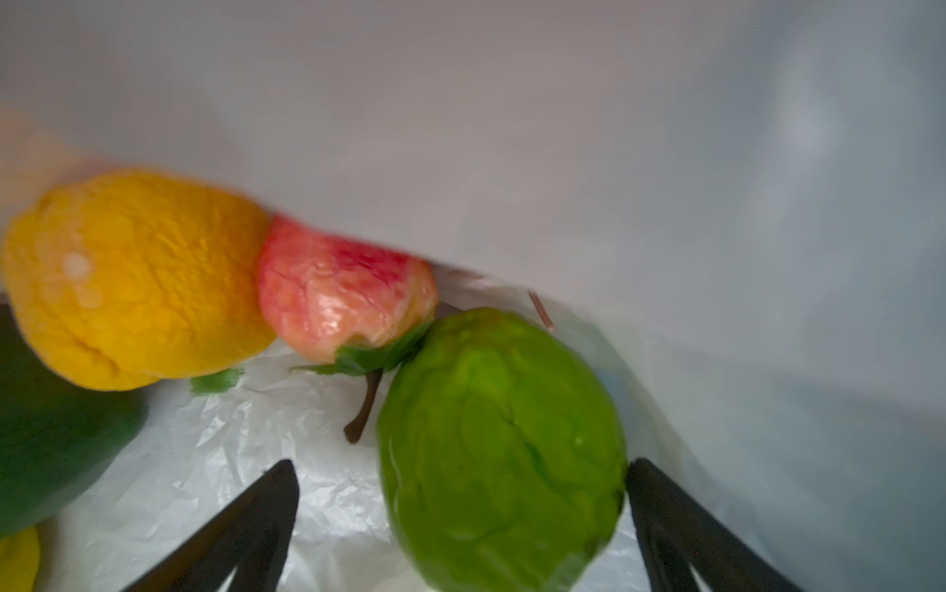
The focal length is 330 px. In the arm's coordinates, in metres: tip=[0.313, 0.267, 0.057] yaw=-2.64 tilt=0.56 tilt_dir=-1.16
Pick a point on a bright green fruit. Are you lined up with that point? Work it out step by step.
Bright green fruit: at (501, 446)
Going straight down, the gripper lands at: (466, 480)
Error right in the image ≈ 0.007 m
Error up in the image ≈ 0.013 m
Image right, in the arm's axes = (cos(yaw), sin(yaw)) = (cos(-2.64), sin(-2.64)) = (-0.877, -0.481)
Image up, in the arm's axes = (-sin(yaw), cos(yaw)) = (0.481, -0.877)
Move = error right · image right + error up · image up = 0.007 · (-0.877, -0.481) + 0.013 · (0.481, -0.877) = (0.000, -0.015) m
Goal = tip + move = (0.313, 0.267) + (0.000, -0.015) = (0.313, 0.252) m
Distance to move = √(0.000² + (-0.015)²) = 0.015 m
Lined up (within 0.02 m)? 0.015 < 0.02, so yes
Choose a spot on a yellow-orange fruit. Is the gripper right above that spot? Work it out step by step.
Yellow-orange fruit: at (133, 277)
Going straight down, the gripper lands at: (466, 480)
Error right in the image ≈ -0.086 m
Error up in the image ≈ 0.052 m
Image right, in the arm's axes = (cos(yaw), sin(yaw)) = (cos(-2.64), sin(-2.64)) = (-0.877, -0.481)
Image up, in the arm's axes = (-sin(yaw), cos(yaw)) = (0.481, -0.877)
Move = error right · image right + error up · image up = -0.086 · (-0.877, -0.481) + 0.052 · (0.481, -0.877) = (0.100, -0.004) m
Goal = tip + move = (0.313, 0.267) + (0.100, -0.004) = (0.413, 0.263) m
Distance to move = √(0.100² + (-0.004)²) = 0.100 m
Lined up (within 0.02 m)? 0.100 ≥ 0.02, so no
